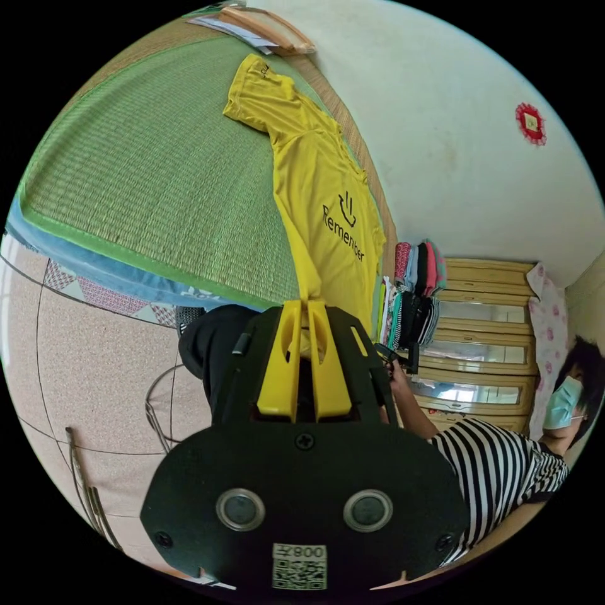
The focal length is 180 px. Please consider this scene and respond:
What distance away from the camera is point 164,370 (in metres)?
0.45

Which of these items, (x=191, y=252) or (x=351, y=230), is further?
(x=351, y=230)

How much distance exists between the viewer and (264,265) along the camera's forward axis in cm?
20.8

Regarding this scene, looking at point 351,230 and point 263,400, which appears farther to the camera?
point 351,230

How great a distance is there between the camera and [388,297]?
2.279 ft

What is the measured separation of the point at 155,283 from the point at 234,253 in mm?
85

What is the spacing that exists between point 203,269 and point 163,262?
3.8 centimetres

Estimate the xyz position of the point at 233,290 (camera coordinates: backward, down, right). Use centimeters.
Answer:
(-17.4, -1.9, -7.5)

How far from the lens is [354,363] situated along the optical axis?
7.8cm

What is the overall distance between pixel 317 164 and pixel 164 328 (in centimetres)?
61.1

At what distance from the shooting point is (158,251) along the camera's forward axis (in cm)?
11.1

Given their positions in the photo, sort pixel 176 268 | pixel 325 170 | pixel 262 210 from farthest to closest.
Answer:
pixel 325 170 → pixel 262 210 → pixel 176 268

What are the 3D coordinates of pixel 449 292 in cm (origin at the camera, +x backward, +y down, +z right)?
(-96.0, -11.0, 97.8)

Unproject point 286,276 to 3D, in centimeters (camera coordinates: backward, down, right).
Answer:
(-23.6, -4.3, -2.6)

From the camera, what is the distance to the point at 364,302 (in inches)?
18.73

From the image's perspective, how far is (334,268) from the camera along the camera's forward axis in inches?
13.47

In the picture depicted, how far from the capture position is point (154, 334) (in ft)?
1.40

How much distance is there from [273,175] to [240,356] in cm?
24.9

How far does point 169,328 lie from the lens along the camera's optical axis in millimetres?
464

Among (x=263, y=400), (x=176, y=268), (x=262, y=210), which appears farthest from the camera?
(x=262, y=210)

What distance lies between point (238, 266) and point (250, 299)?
0.04 m

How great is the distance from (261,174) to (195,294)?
177 mm
